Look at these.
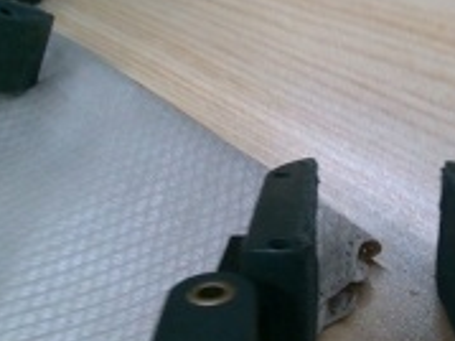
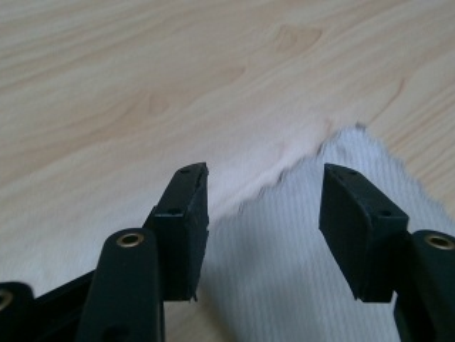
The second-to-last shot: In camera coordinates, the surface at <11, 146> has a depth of 15.8 centimeters.
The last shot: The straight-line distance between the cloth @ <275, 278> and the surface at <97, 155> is 10.6 centimeters.
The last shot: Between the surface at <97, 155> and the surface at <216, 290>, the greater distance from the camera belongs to the surface at <97, 155>.
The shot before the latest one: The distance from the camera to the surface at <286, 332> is 7.3 centimeters.
